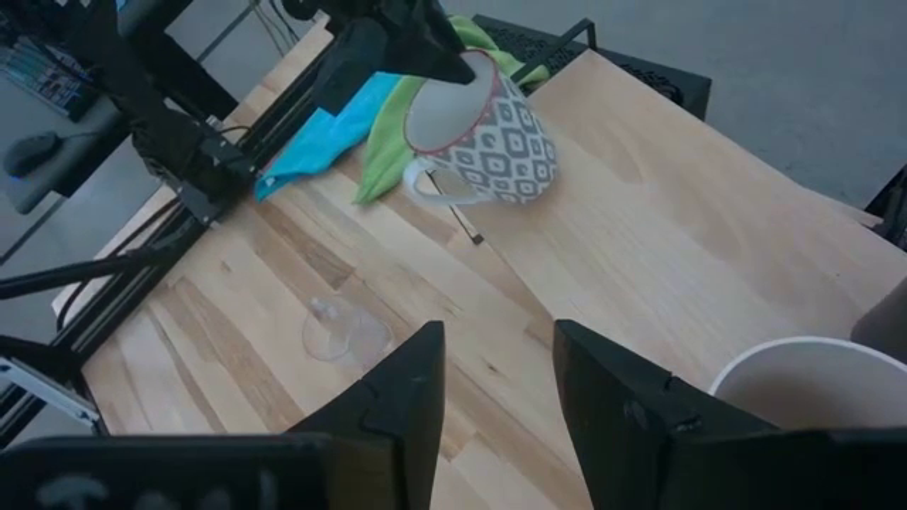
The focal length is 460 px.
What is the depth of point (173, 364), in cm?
66.2
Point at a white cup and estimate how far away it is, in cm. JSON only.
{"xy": [808, 381], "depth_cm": 19.9}
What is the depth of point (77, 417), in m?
0.665
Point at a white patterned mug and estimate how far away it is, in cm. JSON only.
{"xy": [476, 139], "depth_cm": 31.5}
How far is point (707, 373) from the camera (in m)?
0.300
